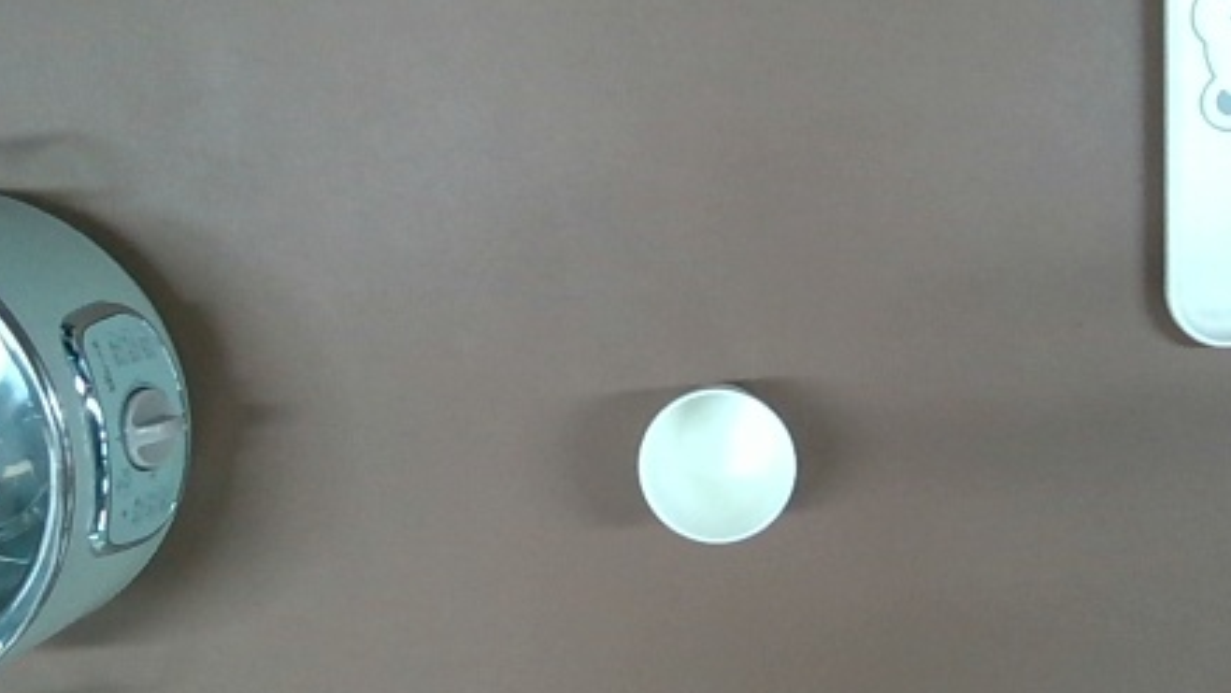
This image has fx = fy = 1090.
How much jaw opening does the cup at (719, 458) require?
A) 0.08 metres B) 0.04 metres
A) 0.08 metres
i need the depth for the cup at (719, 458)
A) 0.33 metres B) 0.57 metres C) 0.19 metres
B) 0.57 metres
